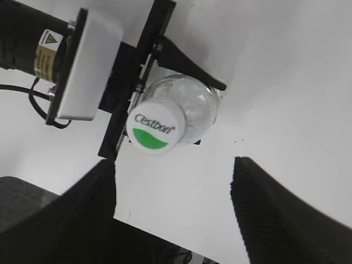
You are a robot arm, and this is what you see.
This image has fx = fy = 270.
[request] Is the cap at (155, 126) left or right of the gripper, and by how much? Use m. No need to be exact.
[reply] left by 0.01 m
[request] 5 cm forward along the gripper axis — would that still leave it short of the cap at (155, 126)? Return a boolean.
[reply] false
